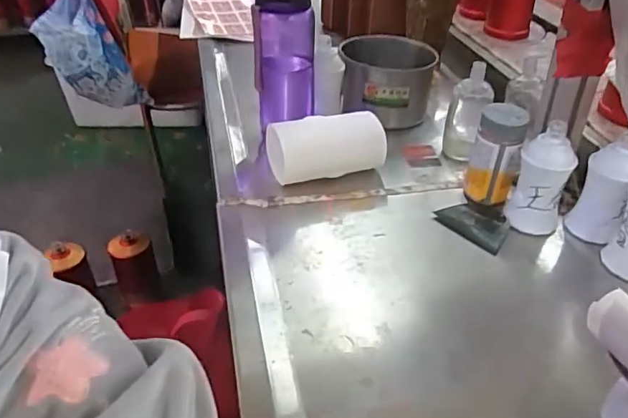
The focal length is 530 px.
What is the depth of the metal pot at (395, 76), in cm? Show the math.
Edges: (339, 55), (438, 55)
Real span ≈ 14.4 cm
Span in pixels = 438 − 339 = 99 px
Depth = focal length × real span / span in pixels = 530 × 14.4 / 99 = 77.1 cm
